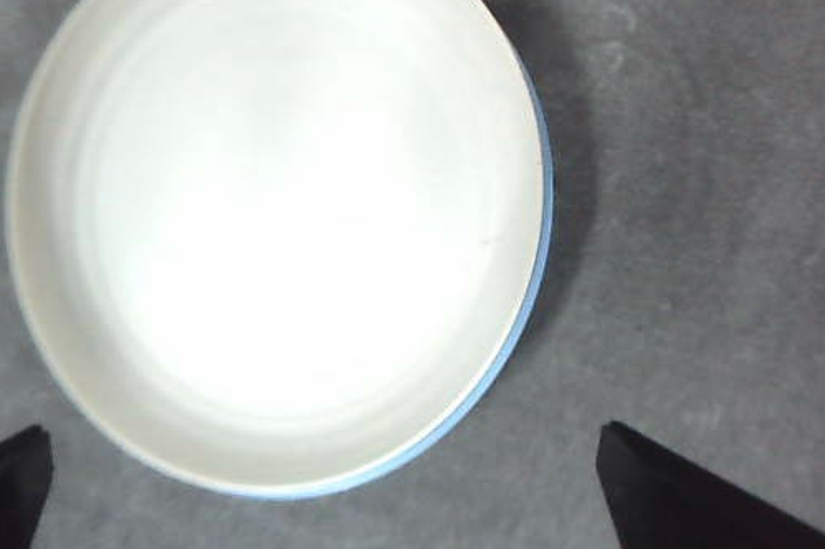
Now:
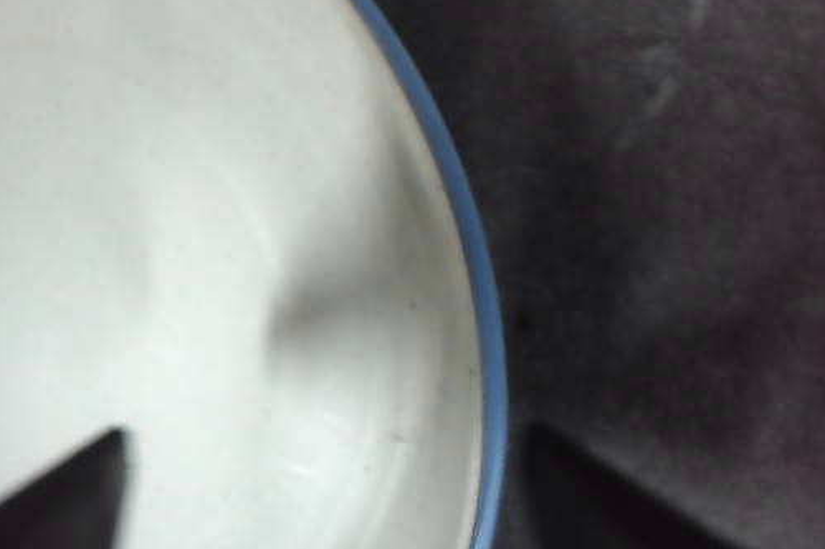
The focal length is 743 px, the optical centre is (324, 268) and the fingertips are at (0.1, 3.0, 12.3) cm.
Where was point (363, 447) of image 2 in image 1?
[464, 252]
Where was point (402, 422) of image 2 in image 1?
[489, 232]
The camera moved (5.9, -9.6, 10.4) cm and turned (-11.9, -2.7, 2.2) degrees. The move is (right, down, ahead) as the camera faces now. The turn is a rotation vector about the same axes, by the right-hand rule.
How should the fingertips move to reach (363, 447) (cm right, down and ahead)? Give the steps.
Match in image 1: (464, 252)
Lens distortion: small
With the camera's turn undone = (464, 252) rotated by (11.9, 2.7, -2.2) degrees = (501, 87)
Disparity in y = 87 - 447 = -360 px
Pixels from centre = 87 - 268 = -181 px
Depth = (focal length * move down - pixels from centre * move ahead) / disparity = (743 * (-9.6) - (-181) * 10.4) / (-360) = (-7132.8 - (-1882.4)) / (-360) = -5250.4 / (-360) = 14.6 cm
Right of the camera = (x - centre x) * depth / focal length = (363 - 324) * 14.6 / 743 = 0.8 cm
Down from the camera = (y - centre y) * depth / focal length = (447 - 268) * 14.6 / 743 = 3.5 cm
Offset = (right, down, depth) - fingertips = (0.8, 3.5, 14.6) - (0.1, 3.0, 12.3) = (0.7, 0.5, 2.3) cm
If I closed now, would that point be between the fingertips? no
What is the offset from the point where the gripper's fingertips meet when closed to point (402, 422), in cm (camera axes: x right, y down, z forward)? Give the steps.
Match in image 1: (489, 232)
Lens distortion: small
With the camera's turn undone = (489, 232) rotated by (11.9, 2.7, -2.2) degrees = (528, 65)
Disparity in y = 65 - 422 = -357 px
Pixels from centre = 65 - 268 = -203 px
Depth = (focal length * move down - pixels from centre * move ahead) / disparity = (743 * (-9.6) - (-203) * 10.4) / (-357) = (-7132.8 - (-2111.2)) / (-357) = -5021.6 / (-357) = 14.1 cm
Right of the camera = (x - centre x) * depth / focal length = (402 - 324) * 14.1 / 743 = 1.5 cm
Down from the camera = (y - centre y) * depth / focal length = (422 - 268) * 14.1 / 743 = 2.9 cm
Offset = (right, down, depth) - fingertips = (1.5, 2.9, 14.1) - (0.1, 3.0, 12.3) = (1.4, -0.1, 1.8) cm
If I closed now, would that point be between the fingertips? no
